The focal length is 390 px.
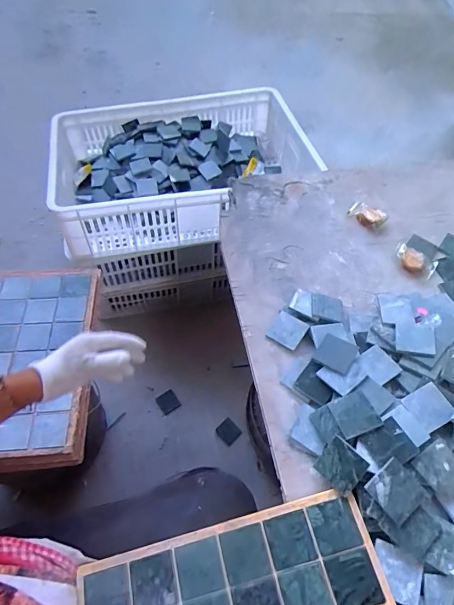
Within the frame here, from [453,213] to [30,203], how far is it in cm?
126.8

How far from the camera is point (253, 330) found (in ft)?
1.99

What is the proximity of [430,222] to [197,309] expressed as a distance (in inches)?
27.18

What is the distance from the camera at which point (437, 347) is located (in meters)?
0.55

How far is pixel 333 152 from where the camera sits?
5.163 feet

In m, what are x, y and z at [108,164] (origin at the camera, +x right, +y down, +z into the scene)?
(-0.296, -0.347, 0.968)

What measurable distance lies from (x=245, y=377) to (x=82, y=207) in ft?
2.06

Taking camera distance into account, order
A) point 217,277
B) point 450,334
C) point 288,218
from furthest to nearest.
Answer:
point 217,277 > point 288,218 > point 450,334

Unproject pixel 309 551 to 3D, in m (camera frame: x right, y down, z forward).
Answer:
(0.092, 0.278, 0.432)

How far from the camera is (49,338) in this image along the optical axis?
0.65 m

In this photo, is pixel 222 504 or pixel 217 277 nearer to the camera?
pixel 222 504

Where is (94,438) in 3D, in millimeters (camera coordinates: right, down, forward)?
(-320, 327, 929)

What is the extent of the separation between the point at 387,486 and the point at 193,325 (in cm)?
82.0

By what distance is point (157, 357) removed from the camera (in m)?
1.12

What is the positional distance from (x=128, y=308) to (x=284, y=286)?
625mm

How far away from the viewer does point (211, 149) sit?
1.01 metres

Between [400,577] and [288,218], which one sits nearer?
[400,577]

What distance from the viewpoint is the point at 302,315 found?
610mm

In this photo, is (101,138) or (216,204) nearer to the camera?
(216,204)

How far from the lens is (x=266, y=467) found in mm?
919

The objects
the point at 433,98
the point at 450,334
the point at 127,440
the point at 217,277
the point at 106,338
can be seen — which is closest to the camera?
the point at 106,338

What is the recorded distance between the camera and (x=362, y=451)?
0.47 metres

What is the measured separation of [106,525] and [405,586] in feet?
1.14
